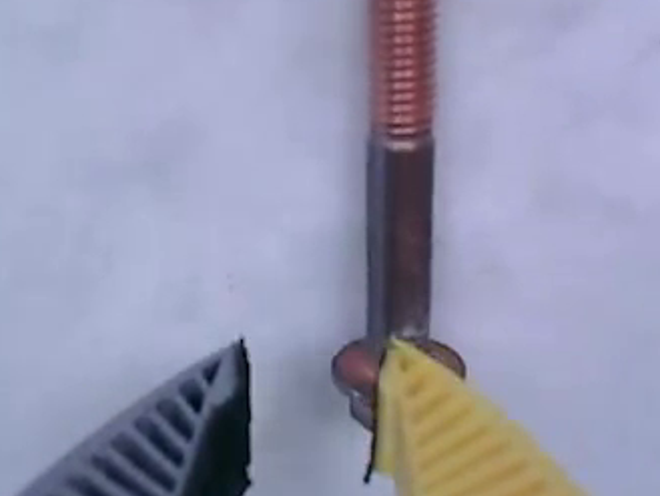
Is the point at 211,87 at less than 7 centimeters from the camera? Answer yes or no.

No.

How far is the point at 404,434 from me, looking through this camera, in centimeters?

10.8 centimeters.

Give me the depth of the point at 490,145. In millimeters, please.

141 millimeters.

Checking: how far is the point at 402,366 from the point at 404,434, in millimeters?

14 millimeters.

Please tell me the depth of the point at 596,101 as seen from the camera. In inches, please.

5.5 inches.

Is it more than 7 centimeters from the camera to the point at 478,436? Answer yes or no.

Yes.

